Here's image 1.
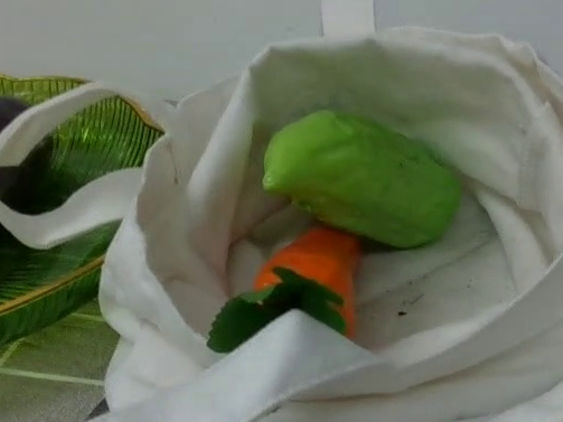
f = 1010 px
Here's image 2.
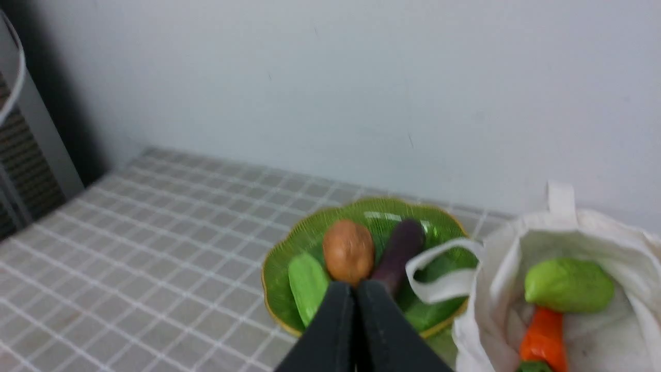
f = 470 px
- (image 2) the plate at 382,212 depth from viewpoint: 54.9 centimetres
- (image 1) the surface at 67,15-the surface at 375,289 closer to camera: the surface at 375,289
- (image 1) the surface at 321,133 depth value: 35.9 centimetres
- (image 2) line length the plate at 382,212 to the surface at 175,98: 40.6 centimetres
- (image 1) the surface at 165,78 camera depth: 59.0 centimetres
